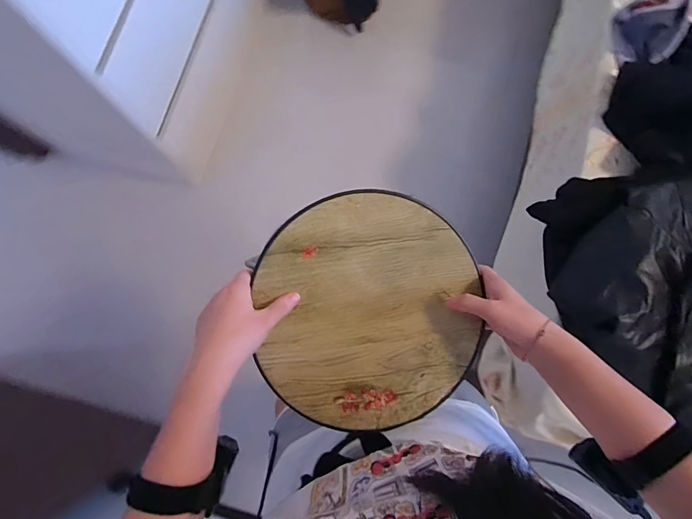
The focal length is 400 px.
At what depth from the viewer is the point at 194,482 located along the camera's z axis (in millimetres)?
340

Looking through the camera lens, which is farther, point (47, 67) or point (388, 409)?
point (47, 67)

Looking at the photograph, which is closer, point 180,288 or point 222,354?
point 222,354

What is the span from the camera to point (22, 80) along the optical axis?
1.237 m

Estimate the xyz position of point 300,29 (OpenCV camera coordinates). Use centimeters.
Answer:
(-16.4, -83.6, 144.1)

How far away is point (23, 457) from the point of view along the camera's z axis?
4.578ft

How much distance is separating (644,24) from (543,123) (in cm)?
28.1

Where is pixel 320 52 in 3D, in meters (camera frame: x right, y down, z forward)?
(-0.097, -0.795, 1.522)

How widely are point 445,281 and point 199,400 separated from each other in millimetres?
296

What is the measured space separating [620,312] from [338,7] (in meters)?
1.325

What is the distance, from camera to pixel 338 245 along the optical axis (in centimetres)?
45.9

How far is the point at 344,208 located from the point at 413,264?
0.350 ft

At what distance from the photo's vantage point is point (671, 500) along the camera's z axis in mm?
361

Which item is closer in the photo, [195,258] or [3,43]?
[3,43]

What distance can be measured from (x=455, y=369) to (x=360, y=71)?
1.442 m

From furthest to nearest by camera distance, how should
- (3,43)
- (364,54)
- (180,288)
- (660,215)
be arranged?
(180,288) → (364,54) → (3,43) → (660,215)

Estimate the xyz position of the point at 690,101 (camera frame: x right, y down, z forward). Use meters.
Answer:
(0.662, -0.303, 0.759)

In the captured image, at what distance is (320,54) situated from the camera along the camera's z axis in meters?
1.524

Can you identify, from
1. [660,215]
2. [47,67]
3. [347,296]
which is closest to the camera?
[347,296]

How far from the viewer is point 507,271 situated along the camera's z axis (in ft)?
2.867

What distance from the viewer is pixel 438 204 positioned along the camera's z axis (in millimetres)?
1412

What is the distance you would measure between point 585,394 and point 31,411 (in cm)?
179.6

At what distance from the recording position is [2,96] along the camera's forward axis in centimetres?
122.0
